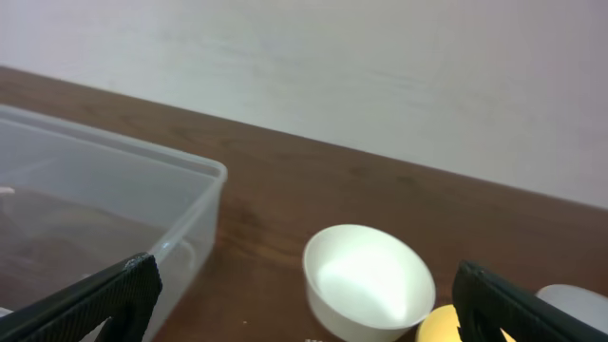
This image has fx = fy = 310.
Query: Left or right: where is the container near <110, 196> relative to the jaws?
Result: Hmm, left.
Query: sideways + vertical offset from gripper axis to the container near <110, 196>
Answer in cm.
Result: The alignment correction needed for the container near <110, 196> in the gripper's frame is 22 cm to the left and 10 cm down.
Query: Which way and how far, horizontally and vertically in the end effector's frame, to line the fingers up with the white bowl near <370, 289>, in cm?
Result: It's 7 cm to the right and 18 cm down.
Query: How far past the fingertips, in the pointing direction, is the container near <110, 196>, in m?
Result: 0.23 m along the approach axis.
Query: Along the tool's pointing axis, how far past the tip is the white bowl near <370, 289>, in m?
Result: That'd be 0.17 m.
